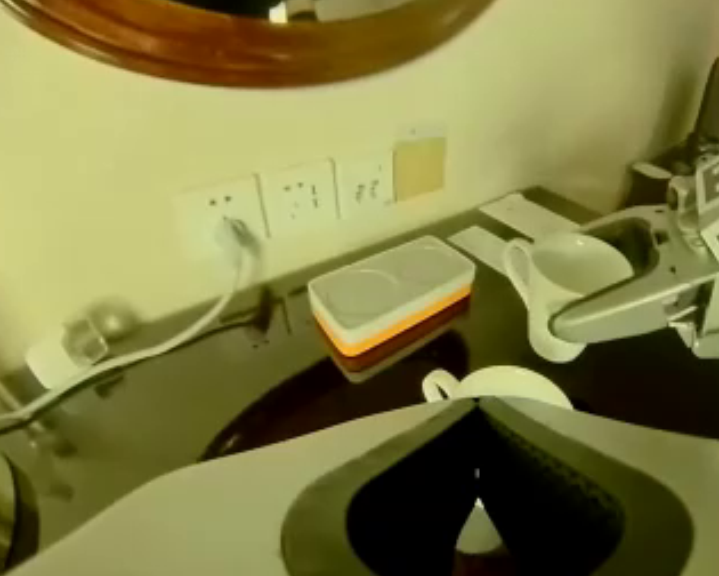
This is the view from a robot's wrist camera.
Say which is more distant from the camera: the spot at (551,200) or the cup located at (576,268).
spot at (551,200)
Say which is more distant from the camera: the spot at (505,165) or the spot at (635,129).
spot at (635,129)
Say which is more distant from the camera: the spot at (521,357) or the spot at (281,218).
spot at (281,218)
